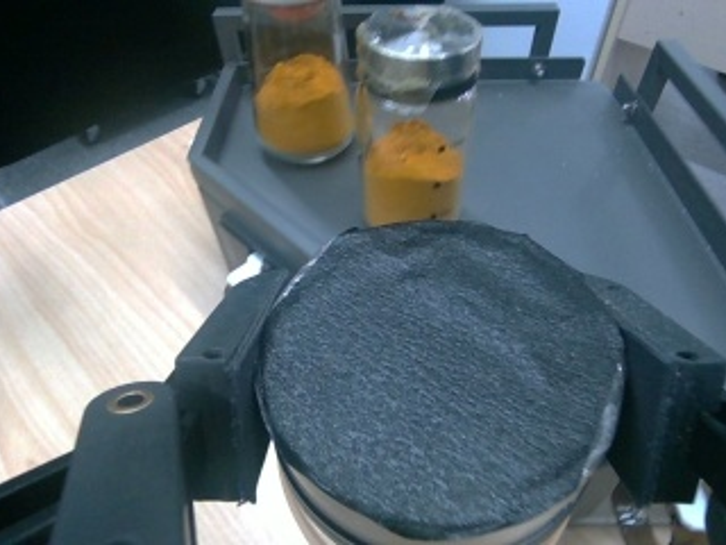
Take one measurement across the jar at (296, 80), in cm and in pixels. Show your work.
True size ≈ 5.1 cm
Edges: (255, 84), (341, 76)
Apparent size = √((341 − 255)² + (84 − 76)²) = 86 px
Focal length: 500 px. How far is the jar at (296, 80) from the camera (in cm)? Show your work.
Depth = focal length × true size / apparent size = 500 × 5.1 / 86 = 29.7 cm
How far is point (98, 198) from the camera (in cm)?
51.9
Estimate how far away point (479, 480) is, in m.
0.061
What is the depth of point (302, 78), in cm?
28.2
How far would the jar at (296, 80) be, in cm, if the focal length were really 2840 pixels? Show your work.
Depth = focal length × true size / apparent size = 2840 × 5.1 / 86 = 168.4 cm
